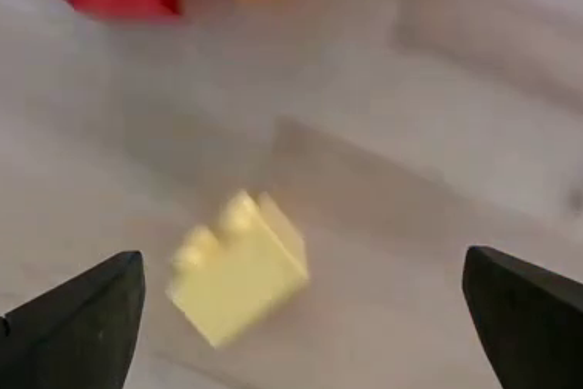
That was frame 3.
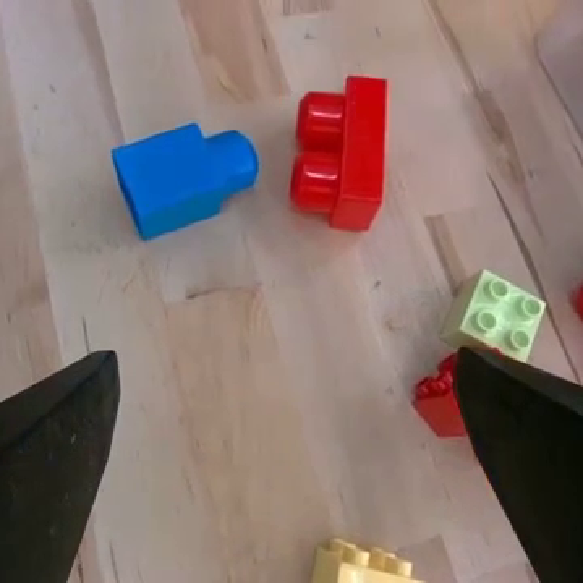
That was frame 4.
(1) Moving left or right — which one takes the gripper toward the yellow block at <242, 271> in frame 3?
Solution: left
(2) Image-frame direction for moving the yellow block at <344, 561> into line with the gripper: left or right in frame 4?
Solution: left
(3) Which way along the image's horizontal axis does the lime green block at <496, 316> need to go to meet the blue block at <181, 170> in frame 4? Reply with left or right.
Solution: left
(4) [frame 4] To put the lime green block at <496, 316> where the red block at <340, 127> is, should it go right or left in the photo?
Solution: left
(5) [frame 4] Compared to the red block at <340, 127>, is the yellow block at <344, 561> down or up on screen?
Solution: down
